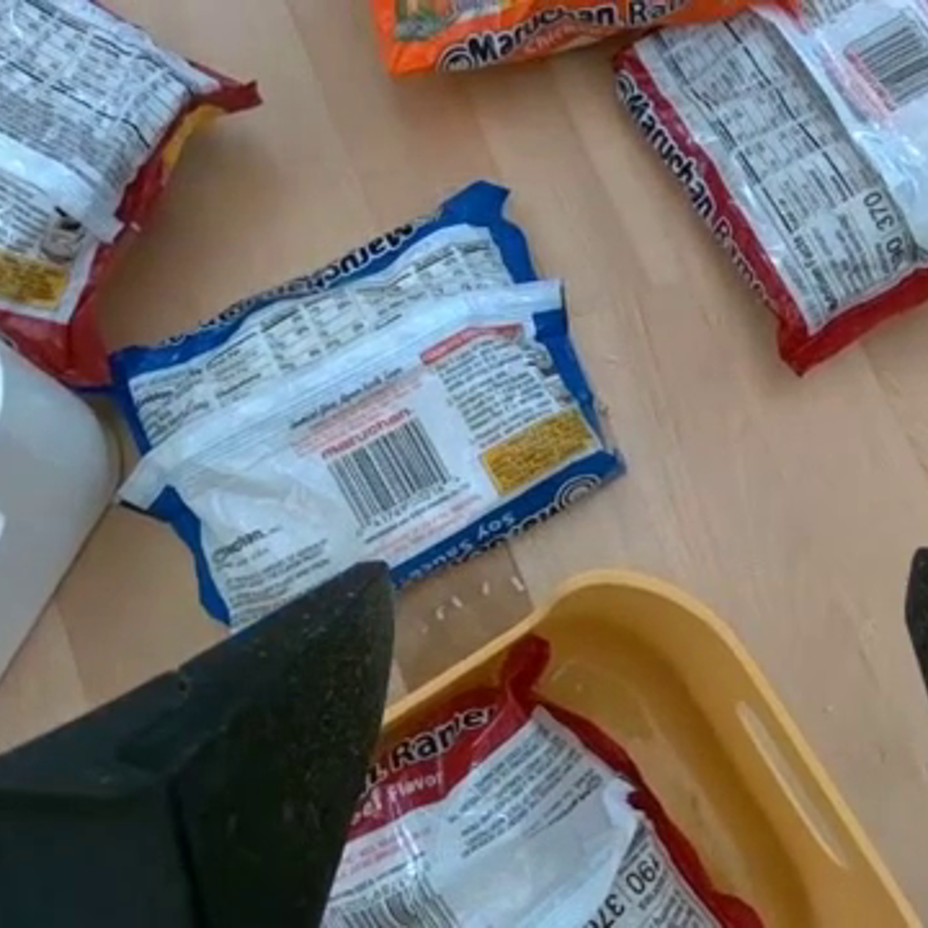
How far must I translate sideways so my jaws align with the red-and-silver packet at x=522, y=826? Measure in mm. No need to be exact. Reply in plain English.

It comes to 22 mm left.

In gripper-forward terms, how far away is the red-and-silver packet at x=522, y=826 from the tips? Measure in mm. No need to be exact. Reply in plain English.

74 mm forward.

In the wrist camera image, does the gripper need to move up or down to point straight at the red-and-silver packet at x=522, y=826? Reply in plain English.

Camera frame says down.

